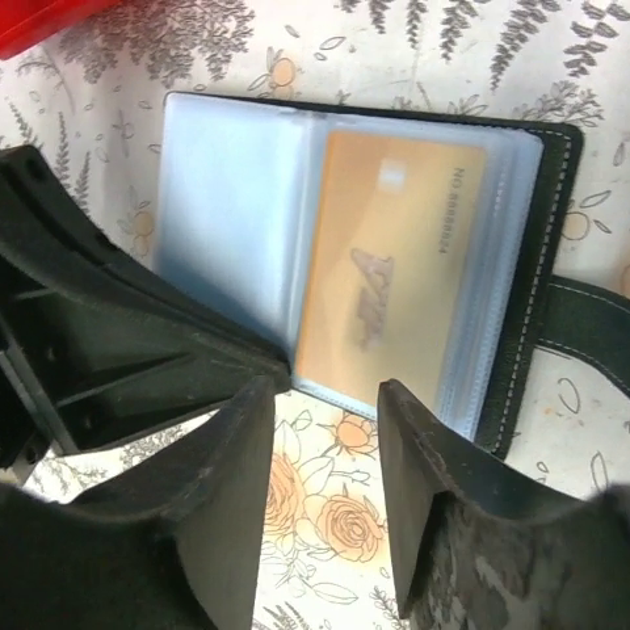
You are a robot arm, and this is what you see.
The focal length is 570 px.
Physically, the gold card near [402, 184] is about 8.6 cm in length.
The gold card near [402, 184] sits 17.3 cm from the camera.
